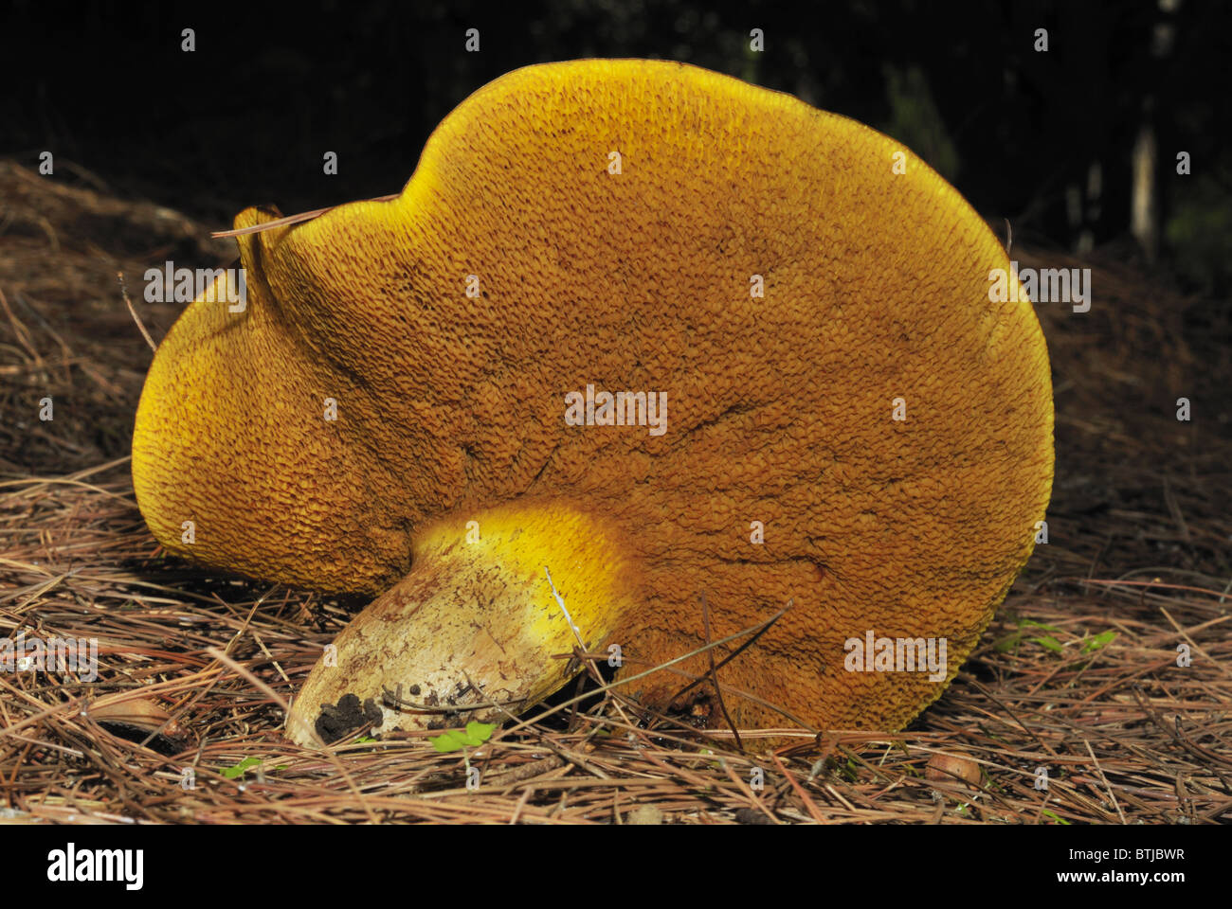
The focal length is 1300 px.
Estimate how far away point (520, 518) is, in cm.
23.4
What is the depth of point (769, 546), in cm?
22.9
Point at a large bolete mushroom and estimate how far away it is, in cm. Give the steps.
Pixel: (644, 510)
Opposite edges: (139, 424), (1051, 400)
Size in pixels = √((1051 - 139)² + (424 - 400)²) = 912 px
Actual size ≈ 15.4 cm
Distance from the camera = focal length · actual size / size in pixels = 1300 · 15.4 / 912 = 22.0 cm
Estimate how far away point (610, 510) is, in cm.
23.2
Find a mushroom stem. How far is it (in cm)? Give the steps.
Pixel: (469, 626)
Opposite edges: (287, 732), (615, 540)
Size in pixels = √((615 - 287)² + (732 - 540)²) = 380 px
Actual size ≈ 6.7 cm
Distance from the camera = focal length · actual size / size in pixels = 1300 · 6.7 / 380 = 22.9 cm
